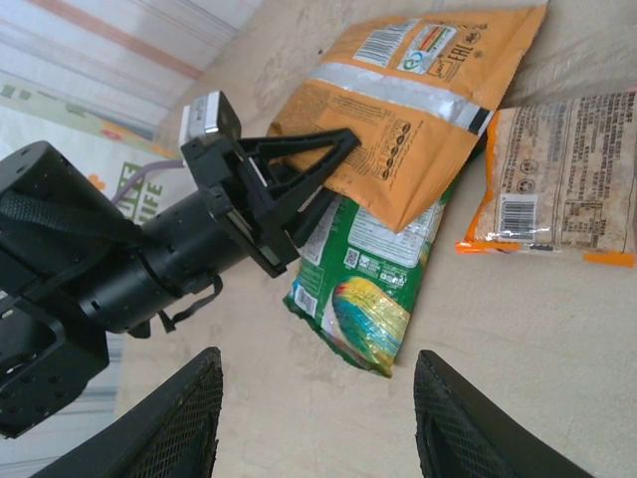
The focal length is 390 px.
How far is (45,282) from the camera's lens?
221 millimetres

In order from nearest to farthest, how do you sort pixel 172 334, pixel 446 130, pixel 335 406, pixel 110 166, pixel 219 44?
pixel 446 130 < pixel 335 406 < pixel 110 166 < pixel 172 334 < pixel 219 44

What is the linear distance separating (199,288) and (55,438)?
713mm

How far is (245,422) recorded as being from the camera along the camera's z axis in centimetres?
39.1

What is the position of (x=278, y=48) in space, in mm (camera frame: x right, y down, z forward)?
(-48, -236, 490)

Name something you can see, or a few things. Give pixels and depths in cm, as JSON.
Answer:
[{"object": "orange packet", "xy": [419, 109], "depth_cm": 23.9}, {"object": "white paper bag", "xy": [70, 124], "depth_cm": 39.1}, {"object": "beige table", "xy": [537, 340], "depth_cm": 20.1}, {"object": "orange pkt", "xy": [388, 139], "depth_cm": 24.7}, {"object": "green packet", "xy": [363, 289], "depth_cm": 26.6}]

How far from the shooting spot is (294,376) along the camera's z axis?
0.35 metres

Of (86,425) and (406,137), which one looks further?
(86,425)

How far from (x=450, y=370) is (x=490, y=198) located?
0.15 metres

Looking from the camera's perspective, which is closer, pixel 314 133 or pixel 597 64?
pixel 597 64

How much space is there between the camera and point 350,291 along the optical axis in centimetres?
27.4

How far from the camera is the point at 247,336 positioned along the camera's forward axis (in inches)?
16.46

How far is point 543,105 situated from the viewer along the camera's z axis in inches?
7.94

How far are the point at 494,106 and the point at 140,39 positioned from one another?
611 millimetres

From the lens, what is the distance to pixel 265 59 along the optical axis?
51.2cm

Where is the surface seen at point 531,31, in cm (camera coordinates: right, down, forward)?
(12.3, -11.7, 22.1)

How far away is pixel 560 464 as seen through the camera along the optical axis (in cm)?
5.5

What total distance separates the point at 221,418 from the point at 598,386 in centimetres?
36.6
